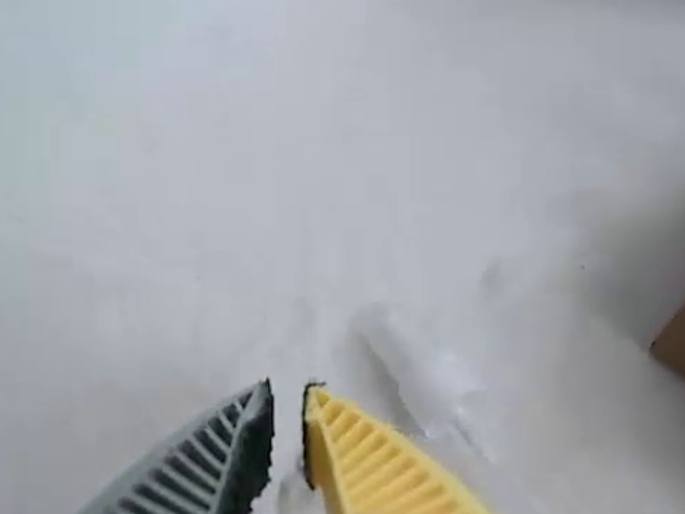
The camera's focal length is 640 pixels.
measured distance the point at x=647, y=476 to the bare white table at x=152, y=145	20 cm
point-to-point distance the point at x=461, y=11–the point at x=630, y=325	17 cm
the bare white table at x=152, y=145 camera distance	24 cm
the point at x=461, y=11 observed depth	31 cm
